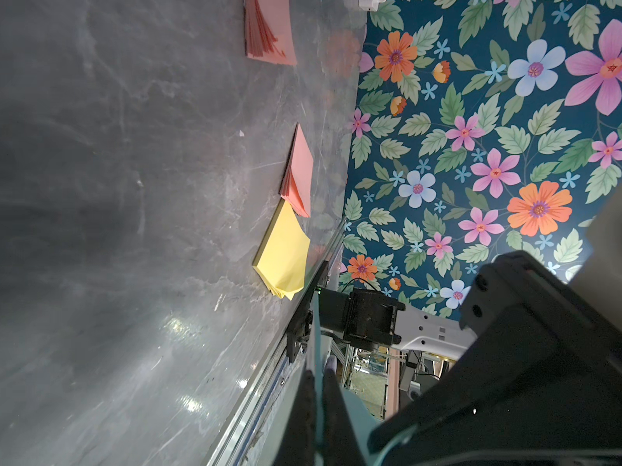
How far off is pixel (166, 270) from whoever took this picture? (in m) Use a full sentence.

Pixel (166, 270) sits 0.140m from the camera.

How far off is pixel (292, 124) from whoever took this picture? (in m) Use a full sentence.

Pixel (292, 124) sits 0.262m from the camera.

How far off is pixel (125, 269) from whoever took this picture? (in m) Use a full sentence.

Pixel (125, 269) sits 0.118m from the camera.

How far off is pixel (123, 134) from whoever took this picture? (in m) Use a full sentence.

Pixel (123, 134) sits 0.107m from the camera.

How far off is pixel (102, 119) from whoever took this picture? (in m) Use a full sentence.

Pixel (102, 119) sits 0.099m from the camera.

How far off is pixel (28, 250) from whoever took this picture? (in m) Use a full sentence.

Pixel (28, 250) sits 0.085m from the camera.

